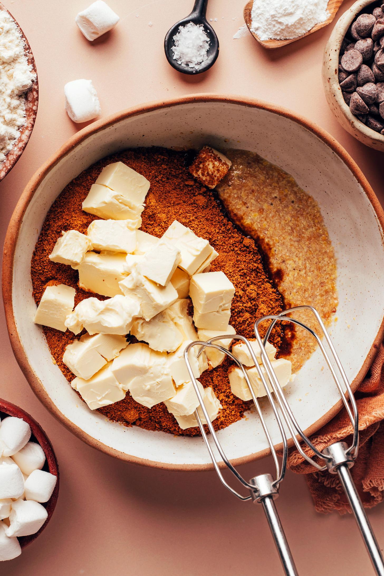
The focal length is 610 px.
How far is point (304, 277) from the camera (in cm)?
39.8
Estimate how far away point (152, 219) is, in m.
0.378
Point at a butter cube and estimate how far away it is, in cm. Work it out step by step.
Location: (104, 315)
Edges: (65, 321), (139, 311)
Apparent span = √((139 − 65)² + (321 − 311)²) = 75 px
True span ≈ 4.3 cm
Distance = focal length × true span / apparent span = 610 × 4.3 / 75 = 35.0 cm
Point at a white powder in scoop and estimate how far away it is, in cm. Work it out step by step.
Location: (190, 45)
Edges: (188, 67), (193, 22)
Apparent span = √((193 − 188)² + (67 − 22)²) = 45 px
True span ≈ 2.9 cm
Distance = focal length × true span / apparent span = 610 × 2.9 / 45 = 39.3 cm
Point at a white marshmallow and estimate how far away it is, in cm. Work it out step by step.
Location: (81, 101)
Edges: (76, 80), (86, 121)
Apparent span = √((86 − 76)² + (121 − 80)²) = 42 px
True span ≈ 2.7 cm
Distance = focal length × true span / apparent span = 610 × 2.7 / 42 = 39.2 cm
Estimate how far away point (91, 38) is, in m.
0.393
